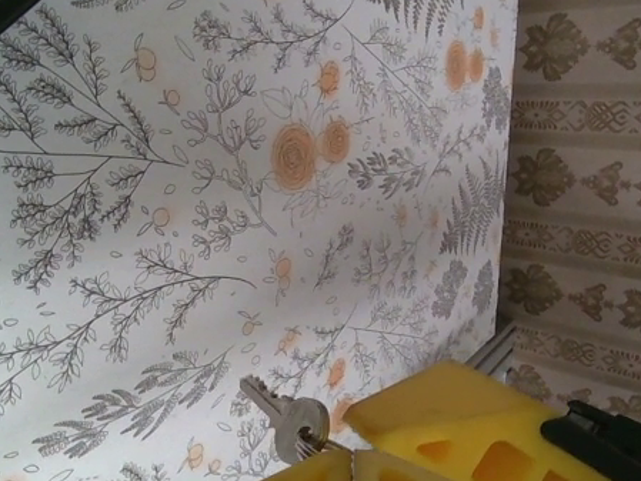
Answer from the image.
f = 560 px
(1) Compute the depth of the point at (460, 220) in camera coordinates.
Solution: 52.9 cm
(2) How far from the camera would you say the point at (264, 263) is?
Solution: 32.4 cm
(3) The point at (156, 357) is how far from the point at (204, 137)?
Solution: 11.0 cm
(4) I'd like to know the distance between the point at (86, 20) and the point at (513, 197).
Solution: 54.8 cm
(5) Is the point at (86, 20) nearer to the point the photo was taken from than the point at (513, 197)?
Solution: yes
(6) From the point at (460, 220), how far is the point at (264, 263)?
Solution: 26.6 cm
